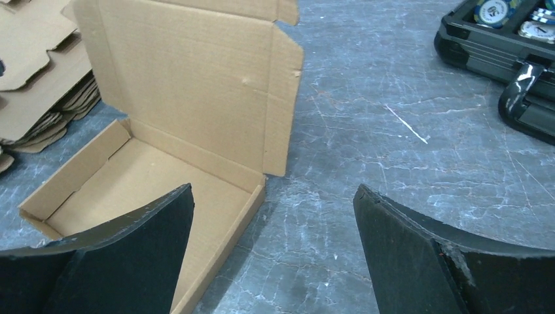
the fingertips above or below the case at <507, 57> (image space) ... below
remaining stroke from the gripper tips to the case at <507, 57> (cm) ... 18.8
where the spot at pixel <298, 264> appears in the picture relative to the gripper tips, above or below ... below
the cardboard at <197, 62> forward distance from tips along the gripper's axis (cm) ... 13.0
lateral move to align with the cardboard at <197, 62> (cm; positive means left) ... 6.4
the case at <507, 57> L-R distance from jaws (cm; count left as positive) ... -24.6
